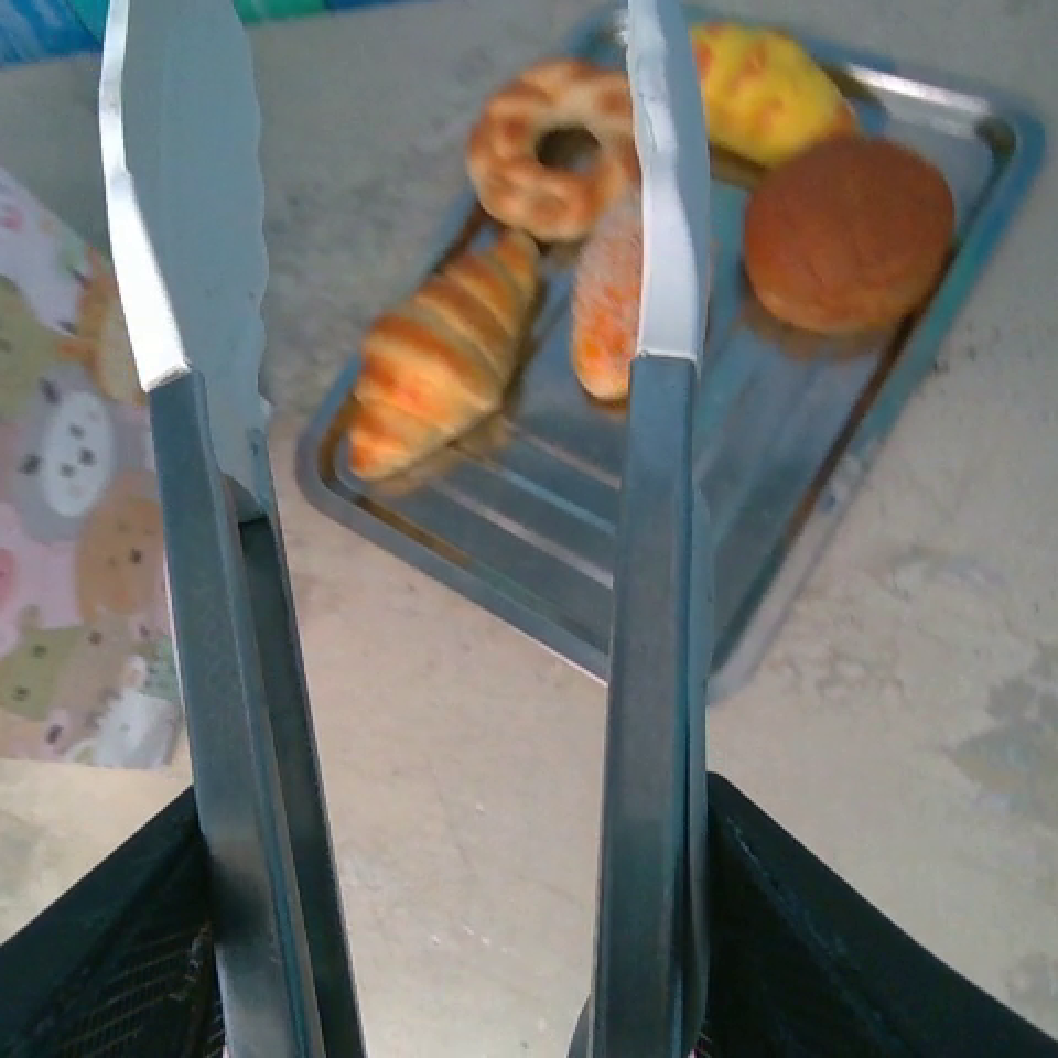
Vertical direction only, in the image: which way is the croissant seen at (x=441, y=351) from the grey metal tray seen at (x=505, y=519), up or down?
Up
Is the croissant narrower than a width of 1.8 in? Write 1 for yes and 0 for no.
0
